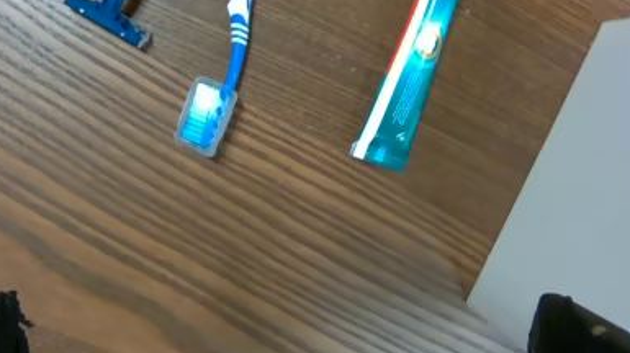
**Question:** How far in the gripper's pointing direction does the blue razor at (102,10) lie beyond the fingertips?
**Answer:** Close to 18.4 cm.

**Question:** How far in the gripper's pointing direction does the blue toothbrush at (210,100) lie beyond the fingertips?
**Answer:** Close to 17.3 cm.

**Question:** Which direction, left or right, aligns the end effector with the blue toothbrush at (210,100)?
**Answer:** It's left for the blue toothbrush at (210,100).

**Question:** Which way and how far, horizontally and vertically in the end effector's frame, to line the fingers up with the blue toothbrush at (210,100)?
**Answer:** It's 3.4 cm to the left and 3.0 cm down in the gripper's frame.

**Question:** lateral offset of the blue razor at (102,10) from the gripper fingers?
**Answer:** Just about 8.5 cm to the left.

